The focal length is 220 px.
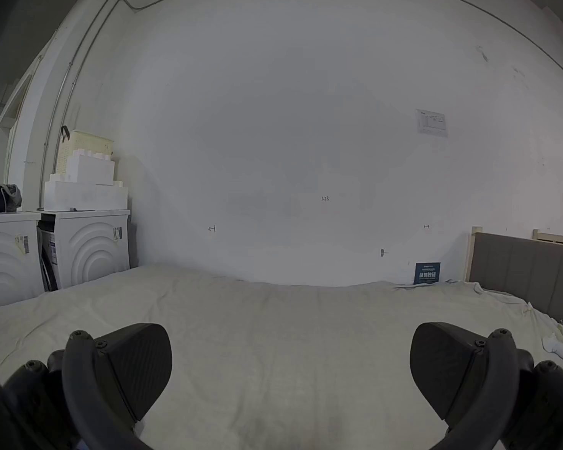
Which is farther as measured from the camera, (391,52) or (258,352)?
(391,52)

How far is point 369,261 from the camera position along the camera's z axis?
44.12 inches

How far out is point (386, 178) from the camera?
1083 millimetres

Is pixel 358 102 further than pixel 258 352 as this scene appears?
Yes

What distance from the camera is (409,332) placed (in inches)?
22.20

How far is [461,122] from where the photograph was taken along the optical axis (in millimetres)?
968

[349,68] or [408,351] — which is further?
[349,68]

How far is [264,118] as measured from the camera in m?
1.155

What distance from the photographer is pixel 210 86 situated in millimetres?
1186

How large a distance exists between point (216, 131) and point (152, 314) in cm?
104.5

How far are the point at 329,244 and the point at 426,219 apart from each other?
0.596m

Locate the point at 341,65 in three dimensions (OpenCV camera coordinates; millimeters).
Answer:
(362, -984, 1062)

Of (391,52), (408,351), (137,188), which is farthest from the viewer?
(137,188)

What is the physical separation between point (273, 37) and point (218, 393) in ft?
5.844

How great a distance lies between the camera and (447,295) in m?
0.799

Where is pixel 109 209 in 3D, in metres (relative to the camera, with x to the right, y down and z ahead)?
(-1.062, -0.085, 1.067)

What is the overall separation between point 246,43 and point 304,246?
141.3cm

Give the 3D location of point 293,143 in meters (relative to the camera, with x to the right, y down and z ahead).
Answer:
(0.062, -0.450, 1.143)

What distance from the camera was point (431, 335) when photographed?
0.224ft

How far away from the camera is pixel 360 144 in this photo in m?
1.091

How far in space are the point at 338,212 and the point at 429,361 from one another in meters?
1.104

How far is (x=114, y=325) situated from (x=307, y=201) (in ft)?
3.379

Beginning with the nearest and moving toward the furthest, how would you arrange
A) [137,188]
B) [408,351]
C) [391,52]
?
[408,351] → [391,52] → [137,188]
